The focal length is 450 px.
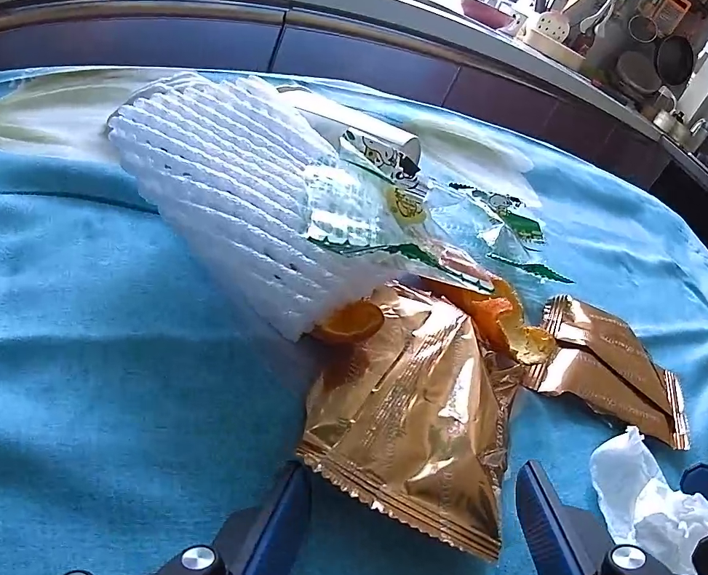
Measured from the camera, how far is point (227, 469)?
0.379 ft

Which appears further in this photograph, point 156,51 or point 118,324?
point 156,51

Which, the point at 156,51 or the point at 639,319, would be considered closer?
the point at 639,319

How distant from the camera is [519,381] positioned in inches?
7.01

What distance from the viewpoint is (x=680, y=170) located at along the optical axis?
1213 millimetres

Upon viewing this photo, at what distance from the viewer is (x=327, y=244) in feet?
0.398

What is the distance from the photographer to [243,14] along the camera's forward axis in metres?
0.484

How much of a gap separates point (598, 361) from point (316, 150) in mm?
162

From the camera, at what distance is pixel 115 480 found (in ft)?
0.330

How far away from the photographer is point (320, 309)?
0.130 m

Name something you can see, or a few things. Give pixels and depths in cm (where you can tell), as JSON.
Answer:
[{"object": "crumpled white tissue", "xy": [650, 499], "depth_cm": 12.7}, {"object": "gold foil wrapper", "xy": [417, 426], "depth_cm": 12.6}, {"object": "blue cloth", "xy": [9, 339]}]

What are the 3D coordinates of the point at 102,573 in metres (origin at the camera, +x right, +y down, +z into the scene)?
(-0.066, 0.066, 0.082)

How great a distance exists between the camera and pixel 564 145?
1.040m

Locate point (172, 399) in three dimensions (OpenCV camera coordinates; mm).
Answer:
(-56, 32, 125)

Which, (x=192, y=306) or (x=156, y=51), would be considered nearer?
(x=192, y=306)

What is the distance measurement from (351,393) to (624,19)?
2.074m

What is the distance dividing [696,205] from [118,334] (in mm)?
1658

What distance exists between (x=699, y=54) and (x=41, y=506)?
7.913 feet
